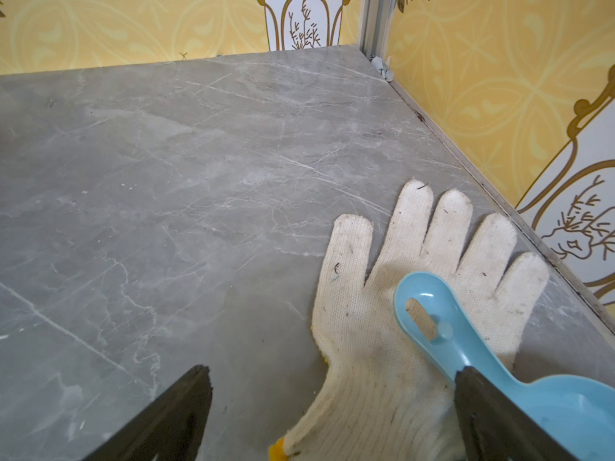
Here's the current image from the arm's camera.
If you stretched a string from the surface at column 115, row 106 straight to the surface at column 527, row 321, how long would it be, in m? 0.448 meters
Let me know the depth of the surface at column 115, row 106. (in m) 0.319 meters
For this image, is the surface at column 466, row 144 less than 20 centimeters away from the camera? no
